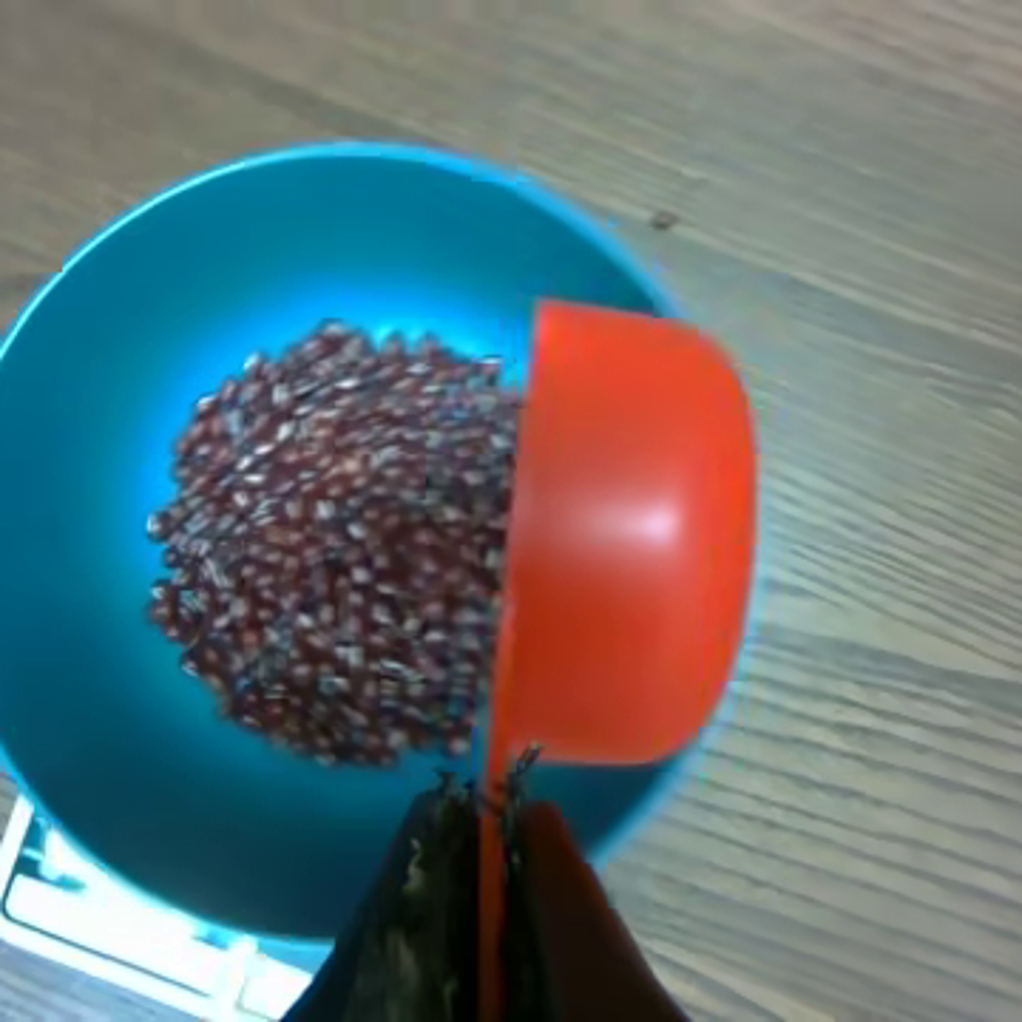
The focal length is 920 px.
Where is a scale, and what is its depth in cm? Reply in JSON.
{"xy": [78, 895], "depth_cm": 26.3}
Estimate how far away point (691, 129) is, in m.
0.309
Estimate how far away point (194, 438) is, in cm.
24.5
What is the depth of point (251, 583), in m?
0.241
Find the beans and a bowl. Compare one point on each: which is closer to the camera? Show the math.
Beans: pixel (333, 580), depth ≈ 24.1 cm
Bowl: pixel (38, 572), depth ≈ 21.0 cm
Depths: 21.0 < 24.1
Closer: bowl
